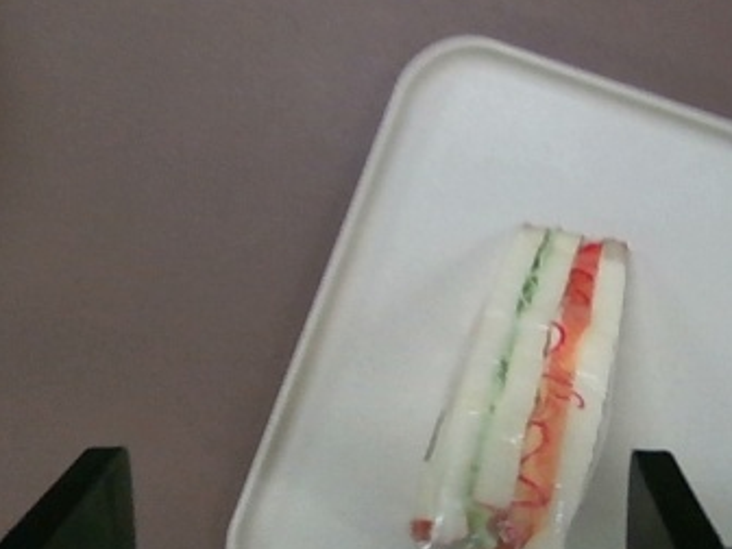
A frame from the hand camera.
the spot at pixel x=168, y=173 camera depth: 15 inches.
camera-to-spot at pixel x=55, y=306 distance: 16 inches.
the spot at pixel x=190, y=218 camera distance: 15 inches.
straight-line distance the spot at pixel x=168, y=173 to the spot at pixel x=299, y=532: 7 inches.
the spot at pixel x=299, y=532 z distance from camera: 15 inches.
